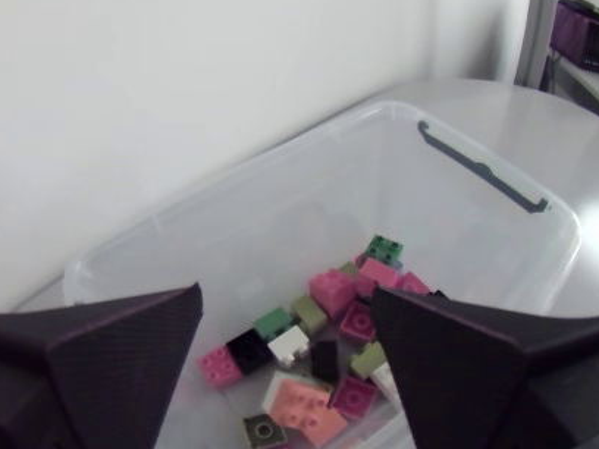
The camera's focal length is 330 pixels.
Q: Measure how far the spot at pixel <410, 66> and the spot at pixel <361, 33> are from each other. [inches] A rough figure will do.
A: 8
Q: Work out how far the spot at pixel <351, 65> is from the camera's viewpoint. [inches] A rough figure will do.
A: 22
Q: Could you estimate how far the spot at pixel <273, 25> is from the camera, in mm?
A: 408
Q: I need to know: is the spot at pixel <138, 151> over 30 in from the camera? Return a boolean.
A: false
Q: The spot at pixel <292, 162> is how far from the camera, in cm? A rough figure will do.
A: 22
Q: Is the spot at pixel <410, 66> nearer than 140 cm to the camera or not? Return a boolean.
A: true
